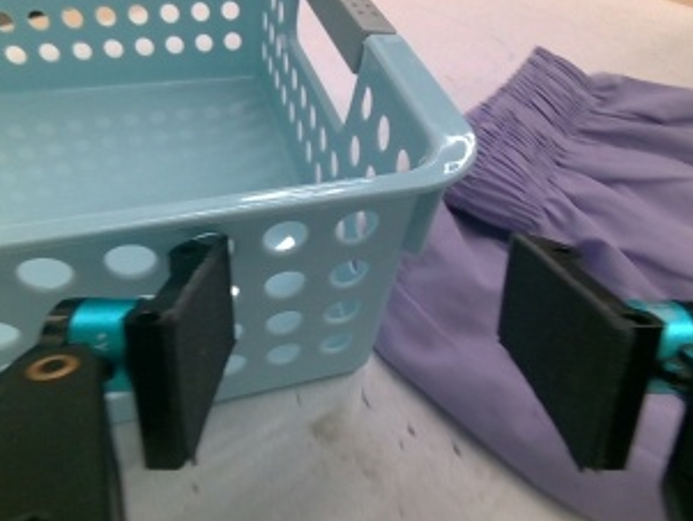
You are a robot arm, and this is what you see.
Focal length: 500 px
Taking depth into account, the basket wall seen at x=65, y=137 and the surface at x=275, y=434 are 17.8 centimetres apart.
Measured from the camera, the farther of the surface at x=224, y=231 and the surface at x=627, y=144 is the surface at x=627, y=144.
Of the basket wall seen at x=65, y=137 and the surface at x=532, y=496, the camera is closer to the surface at x=532, y=496.
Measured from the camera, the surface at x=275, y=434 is 14.7 centimetres away.
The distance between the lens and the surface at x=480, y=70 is 32.2 centimetres.
